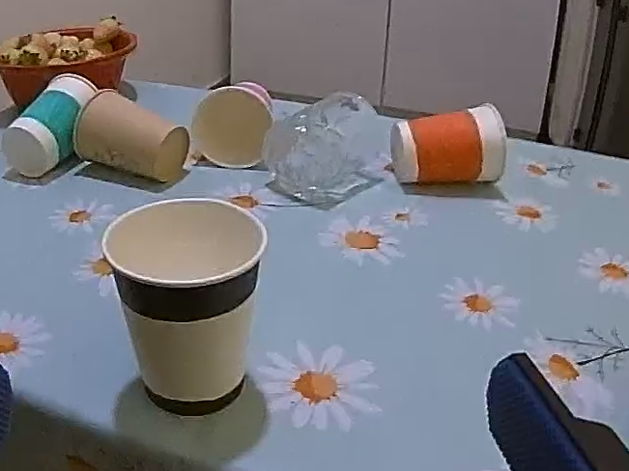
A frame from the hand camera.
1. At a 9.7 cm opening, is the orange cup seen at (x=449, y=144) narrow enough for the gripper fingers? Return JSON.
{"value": true}
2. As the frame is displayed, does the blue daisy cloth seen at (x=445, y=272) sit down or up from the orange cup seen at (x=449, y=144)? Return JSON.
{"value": "down"}
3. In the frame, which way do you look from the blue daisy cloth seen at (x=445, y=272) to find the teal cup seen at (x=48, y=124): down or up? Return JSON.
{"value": "up"}
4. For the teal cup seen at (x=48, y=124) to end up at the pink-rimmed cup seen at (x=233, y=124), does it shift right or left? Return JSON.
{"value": "right"}
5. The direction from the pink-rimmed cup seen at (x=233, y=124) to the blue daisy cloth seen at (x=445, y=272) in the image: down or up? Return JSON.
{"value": "down"}
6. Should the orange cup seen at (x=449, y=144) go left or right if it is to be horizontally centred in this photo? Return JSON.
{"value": "left"}
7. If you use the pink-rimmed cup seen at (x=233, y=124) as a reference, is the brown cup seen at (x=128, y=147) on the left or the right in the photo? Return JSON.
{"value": "left"}
